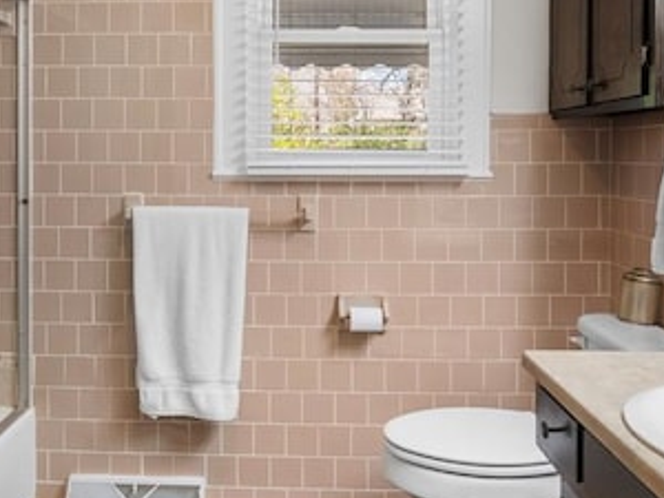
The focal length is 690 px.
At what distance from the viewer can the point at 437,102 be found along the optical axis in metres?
2.20

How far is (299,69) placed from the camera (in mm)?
2176

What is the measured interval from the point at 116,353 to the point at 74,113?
2.64 feet

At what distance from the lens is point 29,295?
7.46 feet

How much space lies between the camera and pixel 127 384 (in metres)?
2.32

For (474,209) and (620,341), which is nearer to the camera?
(620,341)

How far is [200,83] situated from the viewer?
2.17m

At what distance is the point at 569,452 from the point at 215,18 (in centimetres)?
161

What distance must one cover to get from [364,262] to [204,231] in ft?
1.73

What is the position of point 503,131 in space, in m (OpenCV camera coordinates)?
(0.56, -0.39, 2.23)

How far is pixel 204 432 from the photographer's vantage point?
2.34 metres

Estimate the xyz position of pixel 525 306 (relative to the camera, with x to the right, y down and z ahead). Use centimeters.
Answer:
(63, 18, 231)

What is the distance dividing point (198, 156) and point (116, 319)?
0.61m

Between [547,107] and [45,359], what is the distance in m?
1.86

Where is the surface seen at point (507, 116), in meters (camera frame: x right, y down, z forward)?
(0.57, -0.44, 2.23)

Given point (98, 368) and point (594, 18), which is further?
point (98, 368)

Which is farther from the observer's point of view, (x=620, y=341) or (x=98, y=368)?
(x=98, y=368)

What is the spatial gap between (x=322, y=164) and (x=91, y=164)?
0.76 m

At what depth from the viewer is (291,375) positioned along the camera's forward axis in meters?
2.32

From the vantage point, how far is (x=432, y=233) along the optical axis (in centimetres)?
227

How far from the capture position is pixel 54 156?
221 cm
